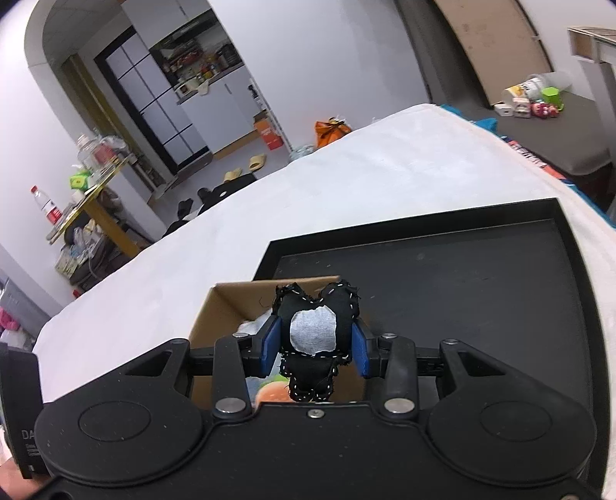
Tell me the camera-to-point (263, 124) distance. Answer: About 1.96 meters
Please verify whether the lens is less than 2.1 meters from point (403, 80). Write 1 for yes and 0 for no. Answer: 1
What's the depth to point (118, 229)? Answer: About 1.11 meters
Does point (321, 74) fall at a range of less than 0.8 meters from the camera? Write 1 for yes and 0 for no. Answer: 0
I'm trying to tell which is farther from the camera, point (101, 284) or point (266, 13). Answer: Point (266, 13)
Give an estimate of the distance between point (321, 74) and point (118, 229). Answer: About 1.26 meters
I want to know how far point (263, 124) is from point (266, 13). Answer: About 0.98 meters
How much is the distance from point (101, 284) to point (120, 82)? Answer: About 2.81 meters
